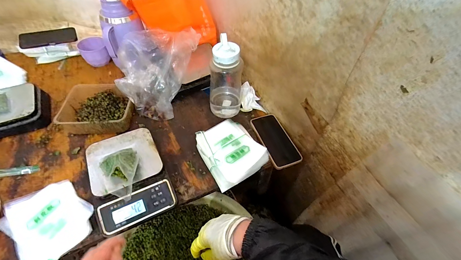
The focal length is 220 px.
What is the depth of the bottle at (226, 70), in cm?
58.6
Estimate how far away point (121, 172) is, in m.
0.417
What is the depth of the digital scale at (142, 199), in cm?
48.4
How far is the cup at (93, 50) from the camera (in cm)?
75.2
